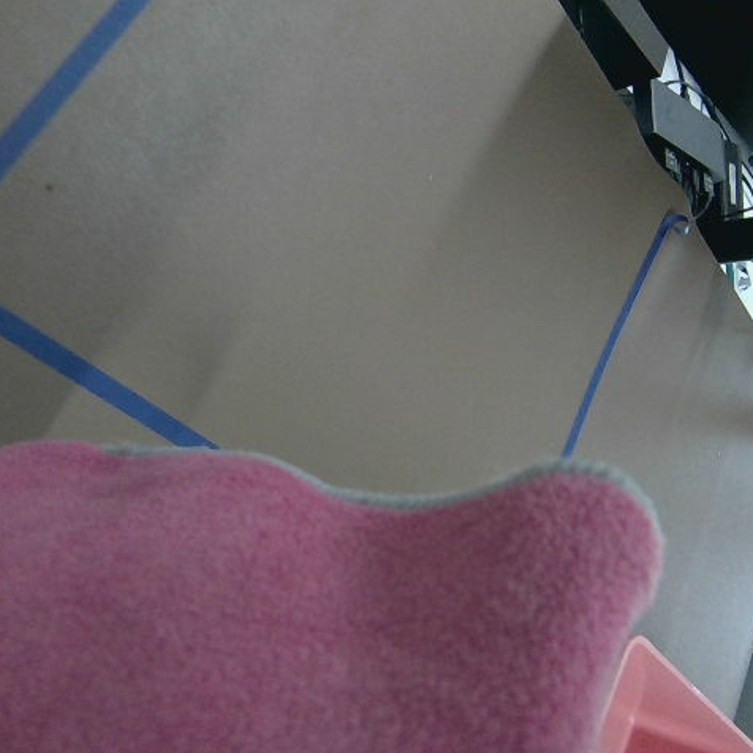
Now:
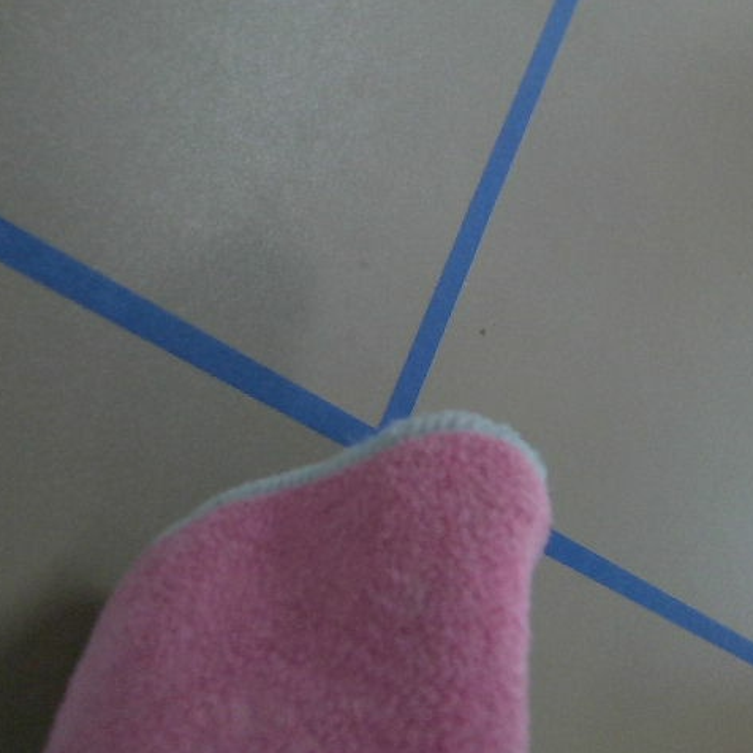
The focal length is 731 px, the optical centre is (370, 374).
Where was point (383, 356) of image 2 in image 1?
out of view
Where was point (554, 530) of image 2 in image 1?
[111, 379]
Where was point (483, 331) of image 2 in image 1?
[50, 188]
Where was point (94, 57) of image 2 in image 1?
out of view
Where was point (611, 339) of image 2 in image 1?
[205, 229]
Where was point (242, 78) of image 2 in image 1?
out of view
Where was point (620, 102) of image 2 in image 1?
[246, 29]
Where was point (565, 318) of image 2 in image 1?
[152, 200]
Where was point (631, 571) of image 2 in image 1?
[201, 435]
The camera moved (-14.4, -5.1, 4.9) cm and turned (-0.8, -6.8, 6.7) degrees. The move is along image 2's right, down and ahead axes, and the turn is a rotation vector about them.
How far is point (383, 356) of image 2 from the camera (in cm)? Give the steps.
In image 1: out of view, so can't triangulate
Depth: about 24.2 cm
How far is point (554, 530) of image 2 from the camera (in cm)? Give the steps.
In image 1: (111, 379)
Lens distortion: small
Corrected for the turn = (111, 379) rotated by (0.8, 6.8, -6.7) degrees = (207, 393)
Disparity in x = 207 - 554 = -347 px
Pixels from centre = 207 - 370 = -163 px
Depth = (focal length * move right - pixels from centre * move ahead) / disparity = (731 * (-14.4) - (-163) * 4.9) / (-347) = (-10526.4 - (-798.7)) / (-347) = -9727.7 / (-347) = 28.0 cm
